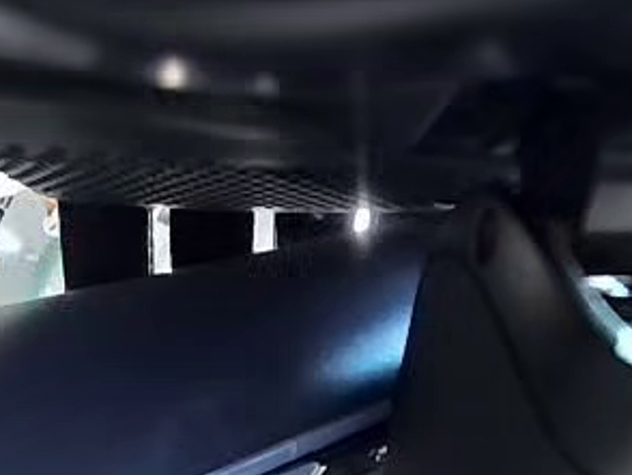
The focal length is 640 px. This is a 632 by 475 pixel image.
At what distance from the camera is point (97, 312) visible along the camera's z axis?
3.34 inches

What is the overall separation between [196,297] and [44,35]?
4.6 centimetres

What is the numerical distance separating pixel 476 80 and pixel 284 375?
45 millimetres

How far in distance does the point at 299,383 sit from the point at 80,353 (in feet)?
0.094

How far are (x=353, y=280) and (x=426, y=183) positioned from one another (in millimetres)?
33

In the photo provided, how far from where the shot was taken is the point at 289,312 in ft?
0.298

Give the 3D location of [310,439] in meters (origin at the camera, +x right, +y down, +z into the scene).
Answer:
(-0.001, 0.025, 0.077)

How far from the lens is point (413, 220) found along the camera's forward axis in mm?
107

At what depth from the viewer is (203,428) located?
7.6 centimetres

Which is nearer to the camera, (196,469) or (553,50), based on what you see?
(553,50)

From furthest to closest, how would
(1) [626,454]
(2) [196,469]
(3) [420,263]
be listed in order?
(3) [420,263] > (2) [196,469] > (1) [626,454]

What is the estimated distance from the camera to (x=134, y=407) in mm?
76

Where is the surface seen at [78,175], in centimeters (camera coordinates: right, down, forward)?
(-2.6, -0.7, 7.1)

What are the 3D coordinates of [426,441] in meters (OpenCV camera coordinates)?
(0.011, 0.021, 0.064)

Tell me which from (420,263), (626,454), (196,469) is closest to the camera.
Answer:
(626,454)

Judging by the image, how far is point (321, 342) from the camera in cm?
8.8

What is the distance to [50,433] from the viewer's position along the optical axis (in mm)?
71

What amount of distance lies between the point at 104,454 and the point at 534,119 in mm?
57

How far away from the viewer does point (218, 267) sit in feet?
0.312

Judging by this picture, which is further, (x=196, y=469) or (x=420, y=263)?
(x=420, y=263)

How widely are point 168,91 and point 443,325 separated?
0.033 meters

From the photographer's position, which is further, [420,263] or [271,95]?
[420,263]

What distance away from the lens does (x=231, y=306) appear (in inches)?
3.55
